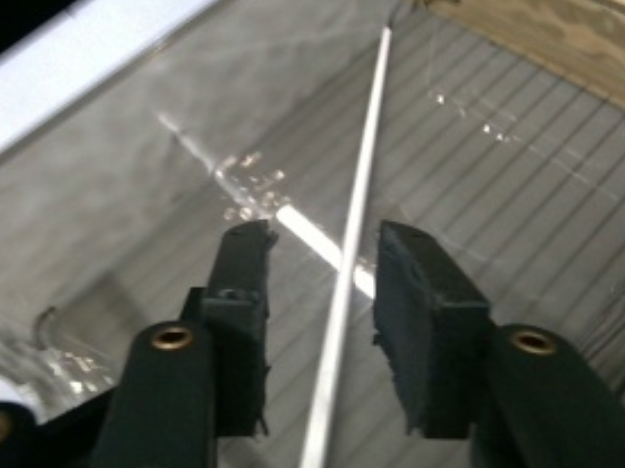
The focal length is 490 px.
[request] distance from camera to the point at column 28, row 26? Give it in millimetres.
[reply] 327 millimetres
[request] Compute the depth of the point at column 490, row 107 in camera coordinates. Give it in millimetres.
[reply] 223 millimetres
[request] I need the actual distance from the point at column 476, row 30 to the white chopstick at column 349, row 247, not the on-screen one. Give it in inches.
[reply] 5.2 inches
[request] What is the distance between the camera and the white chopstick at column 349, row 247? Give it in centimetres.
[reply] 19.8 centimetres
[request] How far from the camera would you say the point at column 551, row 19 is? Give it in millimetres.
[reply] 226 millimetres
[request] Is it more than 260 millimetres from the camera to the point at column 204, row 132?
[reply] no
